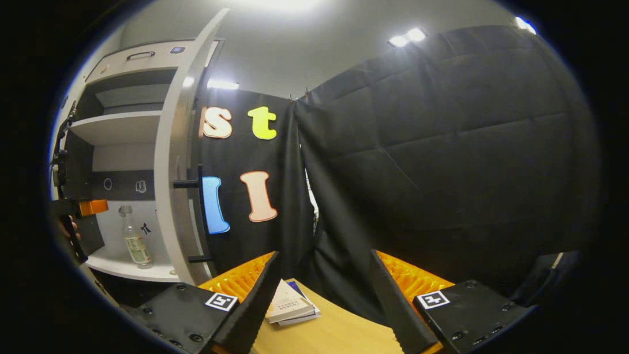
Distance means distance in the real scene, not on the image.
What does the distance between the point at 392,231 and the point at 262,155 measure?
0.844 metres

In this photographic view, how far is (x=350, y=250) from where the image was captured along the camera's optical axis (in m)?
0.851

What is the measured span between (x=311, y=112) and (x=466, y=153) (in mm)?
921

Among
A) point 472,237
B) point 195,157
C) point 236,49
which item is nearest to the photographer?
point 195,157

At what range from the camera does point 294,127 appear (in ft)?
4.033

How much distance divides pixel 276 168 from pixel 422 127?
83.6 cm

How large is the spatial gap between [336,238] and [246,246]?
492 mm

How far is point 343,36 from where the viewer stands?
162.7 centimetres

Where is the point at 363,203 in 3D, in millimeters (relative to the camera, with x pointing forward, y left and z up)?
(812, -222, -139)

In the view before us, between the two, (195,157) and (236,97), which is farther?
(236,97)

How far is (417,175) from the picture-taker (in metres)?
0.609

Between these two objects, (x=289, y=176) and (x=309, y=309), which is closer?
(x=309, y=309)

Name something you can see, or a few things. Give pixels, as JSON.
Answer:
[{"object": "dark bar handle", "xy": [201, 217]}, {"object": "bottle", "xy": [135, 243]}, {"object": "wooden table", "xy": [322, 345]}]

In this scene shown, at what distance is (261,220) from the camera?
3.156 feet

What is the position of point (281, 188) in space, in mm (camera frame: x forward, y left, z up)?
(1101, 198, -80)

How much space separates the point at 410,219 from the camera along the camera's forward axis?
0.632 metres

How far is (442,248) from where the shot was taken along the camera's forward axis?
51.7 centimetres

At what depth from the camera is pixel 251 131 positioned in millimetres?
1053
